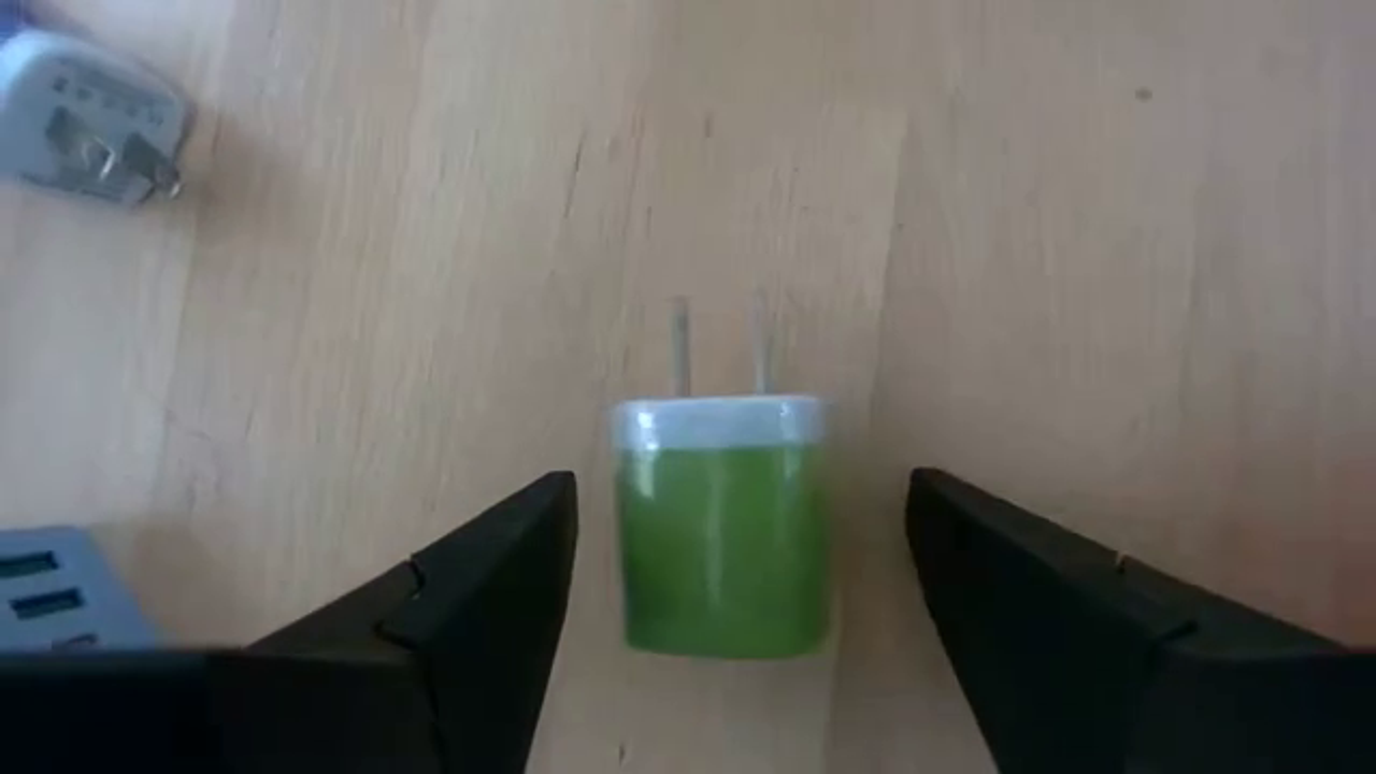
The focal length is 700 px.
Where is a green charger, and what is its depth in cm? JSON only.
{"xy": [725, 523], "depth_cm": 9.4}
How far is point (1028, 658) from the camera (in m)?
0.07
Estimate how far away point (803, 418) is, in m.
0.10
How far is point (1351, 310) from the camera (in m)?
0.10
